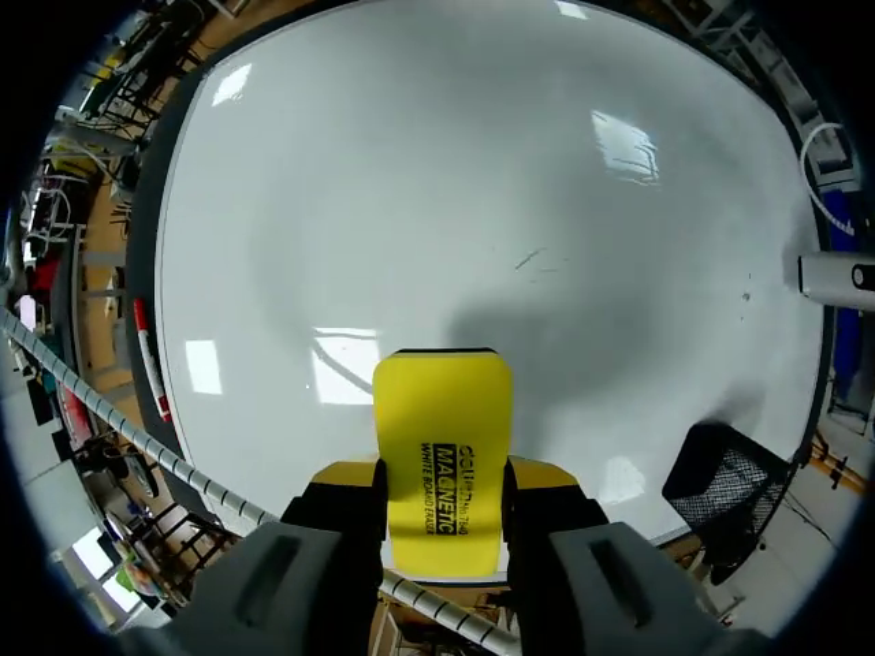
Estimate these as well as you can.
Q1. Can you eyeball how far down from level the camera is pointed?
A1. Approximately 82 deg

